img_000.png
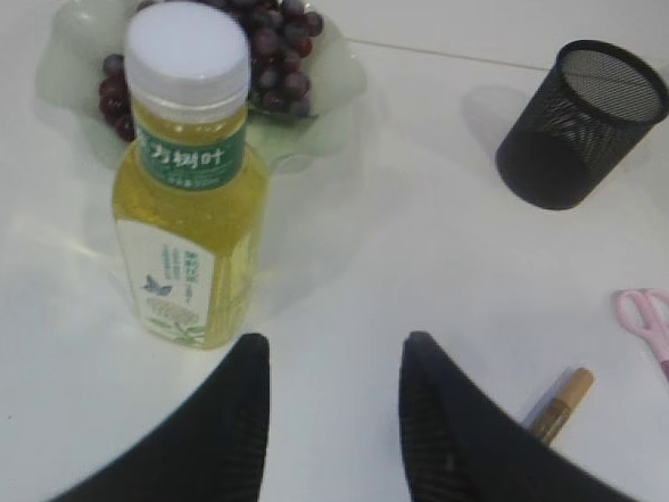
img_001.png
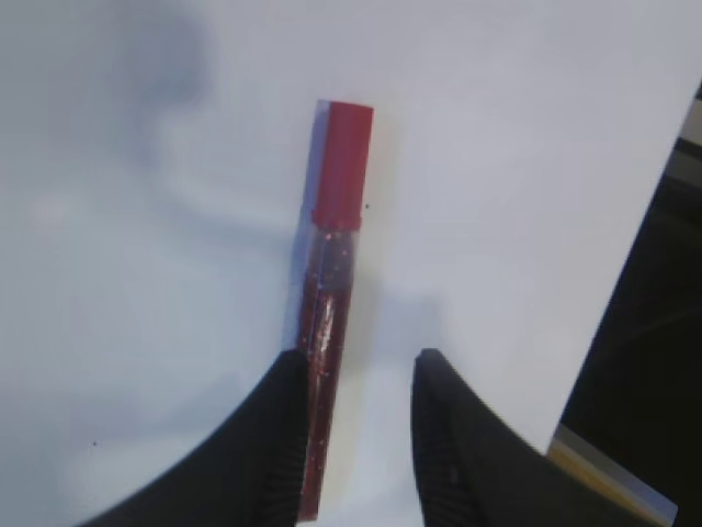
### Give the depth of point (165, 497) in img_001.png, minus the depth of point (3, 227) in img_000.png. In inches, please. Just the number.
-11.0

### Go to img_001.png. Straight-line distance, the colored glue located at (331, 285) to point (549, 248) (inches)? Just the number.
2.6

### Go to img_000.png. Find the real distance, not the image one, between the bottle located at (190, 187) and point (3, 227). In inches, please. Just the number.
7.8

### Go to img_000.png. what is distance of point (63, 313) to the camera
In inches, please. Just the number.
12.9

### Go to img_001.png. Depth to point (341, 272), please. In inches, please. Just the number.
5.8

